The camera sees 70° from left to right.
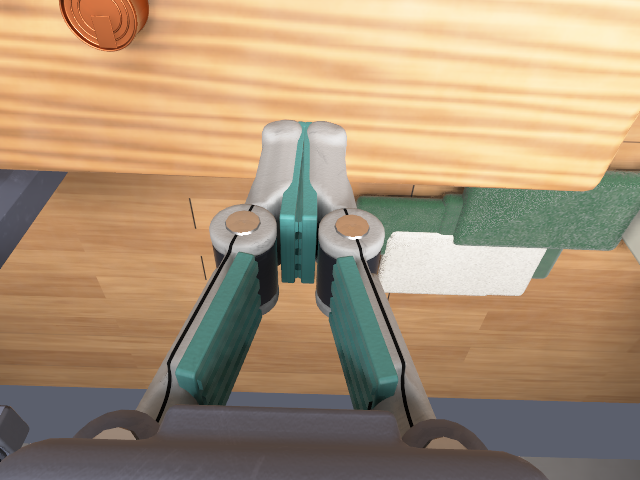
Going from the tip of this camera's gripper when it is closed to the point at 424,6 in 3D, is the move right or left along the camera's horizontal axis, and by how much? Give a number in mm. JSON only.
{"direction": "right", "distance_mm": 90}

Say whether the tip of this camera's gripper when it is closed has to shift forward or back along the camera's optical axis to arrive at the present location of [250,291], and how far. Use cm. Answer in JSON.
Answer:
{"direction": "back", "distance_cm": 3.7}

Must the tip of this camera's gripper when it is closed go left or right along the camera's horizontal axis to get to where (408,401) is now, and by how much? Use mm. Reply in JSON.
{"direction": "right", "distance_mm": 21}

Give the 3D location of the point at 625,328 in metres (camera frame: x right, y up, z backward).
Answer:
(1.263, -0.366, -1.883)

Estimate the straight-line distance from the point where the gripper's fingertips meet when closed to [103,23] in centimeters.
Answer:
30.5

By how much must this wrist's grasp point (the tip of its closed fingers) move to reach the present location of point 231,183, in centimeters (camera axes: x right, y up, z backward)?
(-26.5, 15.5, -125.3)

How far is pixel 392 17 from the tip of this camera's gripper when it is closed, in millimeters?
298

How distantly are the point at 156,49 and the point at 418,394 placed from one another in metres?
0.40

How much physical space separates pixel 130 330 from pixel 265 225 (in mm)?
2030

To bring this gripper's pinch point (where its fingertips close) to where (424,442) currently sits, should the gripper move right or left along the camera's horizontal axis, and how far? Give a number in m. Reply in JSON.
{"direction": "right", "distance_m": 0.021}

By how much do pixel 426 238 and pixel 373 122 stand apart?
3.440 feet

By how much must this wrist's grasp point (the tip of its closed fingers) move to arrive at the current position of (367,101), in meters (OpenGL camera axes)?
(0.049, 0.112, -0.291)

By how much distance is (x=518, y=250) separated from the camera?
147.6 centimetres

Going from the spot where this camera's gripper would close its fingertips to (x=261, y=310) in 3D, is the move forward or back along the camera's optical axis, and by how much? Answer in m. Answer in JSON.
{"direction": "back", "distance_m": 0.026}

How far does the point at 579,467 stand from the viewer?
9.149ft

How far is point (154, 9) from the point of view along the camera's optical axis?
372 millimetres

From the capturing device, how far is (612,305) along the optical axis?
1.78 metres

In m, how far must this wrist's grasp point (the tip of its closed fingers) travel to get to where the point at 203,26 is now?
0.31

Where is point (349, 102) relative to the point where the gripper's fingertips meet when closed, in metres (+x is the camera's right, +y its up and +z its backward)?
(0.033, 0.111, -0.292)

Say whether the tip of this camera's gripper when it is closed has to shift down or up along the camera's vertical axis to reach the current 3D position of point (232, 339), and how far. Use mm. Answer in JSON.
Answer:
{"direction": "down", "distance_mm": 37}
